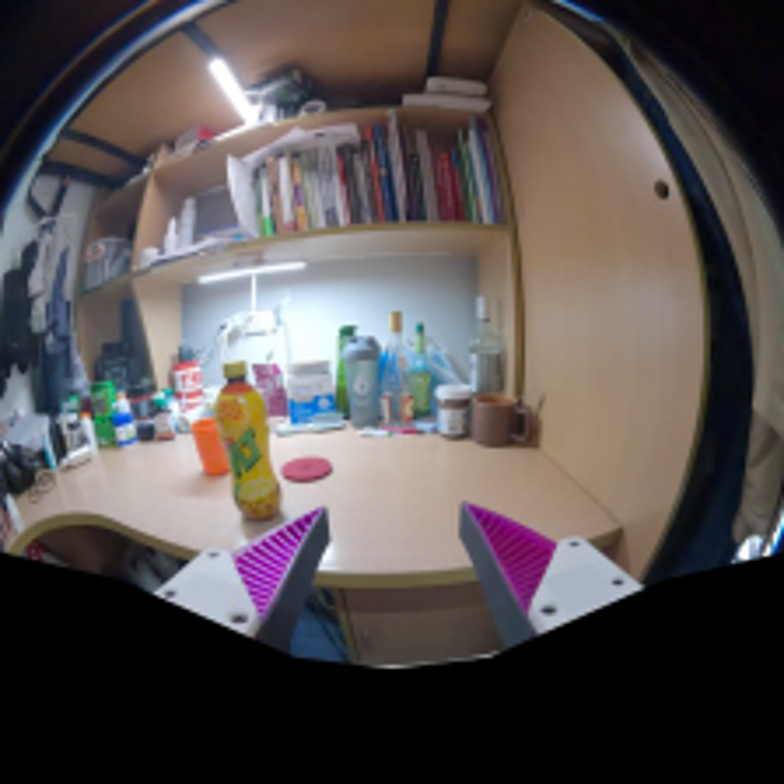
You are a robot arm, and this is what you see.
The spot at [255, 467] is 8.6 centimetres above the table.
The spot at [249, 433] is 13.1 centimetres above the table.
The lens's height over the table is 23.7 centimetres.
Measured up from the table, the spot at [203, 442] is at 6.6 centimetres.
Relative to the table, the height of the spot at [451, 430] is 1.9 centimetres.
